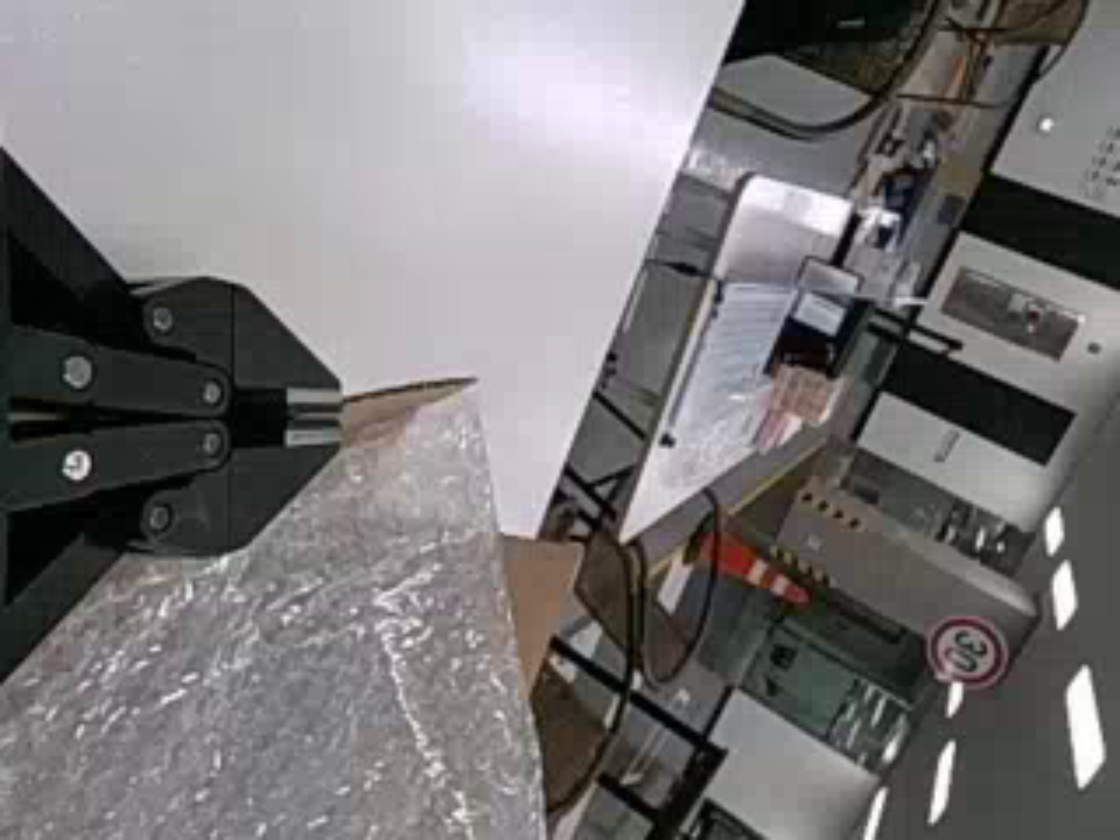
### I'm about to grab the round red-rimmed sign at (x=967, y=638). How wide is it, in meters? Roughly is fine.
Best guess: 0.43 m.

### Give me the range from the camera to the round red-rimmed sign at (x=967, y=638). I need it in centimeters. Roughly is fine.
The camera is 454 cm from the round red-rimmed sign at (x=967, y=638).

